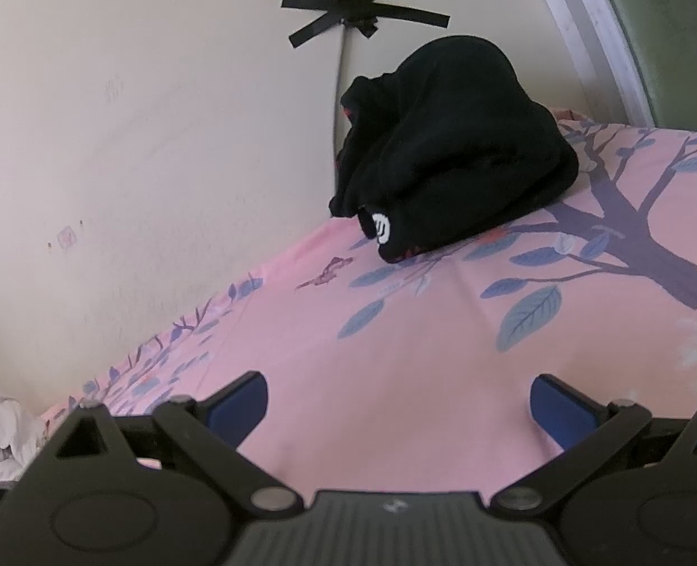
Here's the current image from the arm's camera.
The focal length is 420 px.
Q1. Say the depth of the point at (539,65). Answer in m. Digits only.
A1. 0.455

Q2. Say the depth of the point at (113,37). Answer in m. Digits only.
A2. 0.418

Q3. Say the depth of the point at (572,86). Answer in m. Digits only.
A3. 0.462

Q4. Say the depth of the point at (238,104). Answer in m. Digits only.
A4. 0.475

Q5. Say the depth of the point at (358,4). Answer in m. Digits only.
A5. 0.427

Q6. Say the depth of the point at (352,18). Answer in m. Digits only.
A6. 0.435

